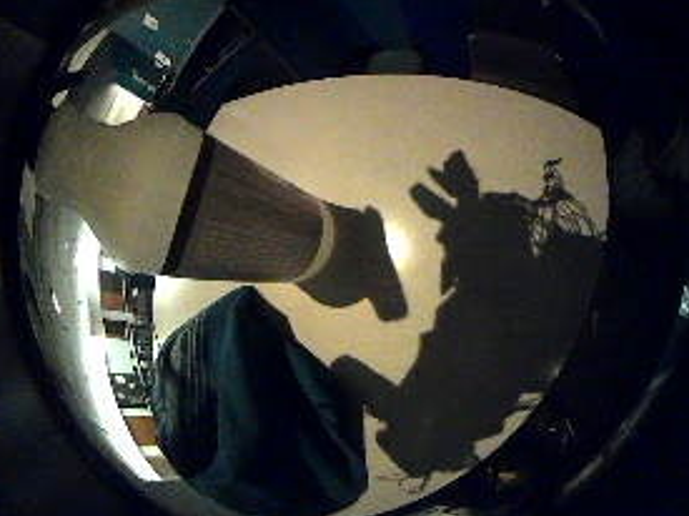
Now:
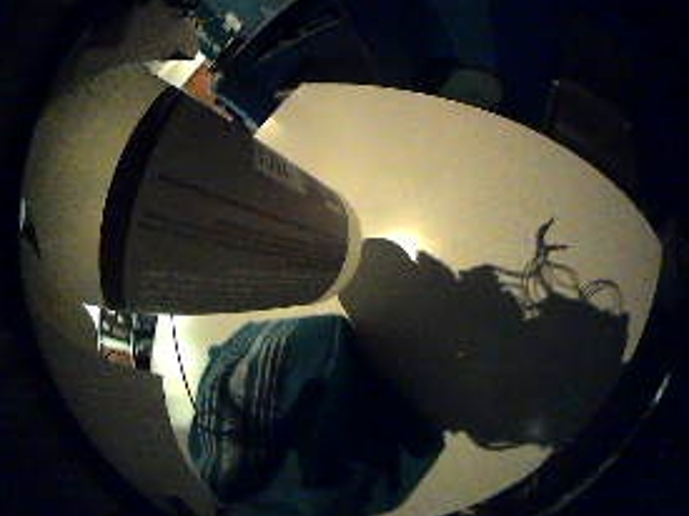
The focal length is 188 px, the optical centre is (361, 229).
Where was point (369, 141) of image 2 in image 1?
[263, 136]
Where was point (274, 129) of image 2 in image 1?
hidden
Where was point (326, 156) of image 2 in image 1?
hidden
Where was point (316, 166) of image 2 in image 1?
hidden
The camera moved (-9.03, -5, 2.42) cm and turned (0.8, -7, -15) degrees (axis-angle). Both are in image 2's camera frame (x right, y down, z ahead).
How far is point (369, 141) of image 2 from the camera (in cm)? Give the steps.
Same point in image 1: (263, 136)
Lens distortion: too large to triangulate
Depth by eye ≈ 24.7 cm
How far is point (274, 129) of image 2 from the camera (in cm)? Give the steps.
Same point in image 1: hidden, so can't triangulate
Depth by eye ≈ 42.1 cm
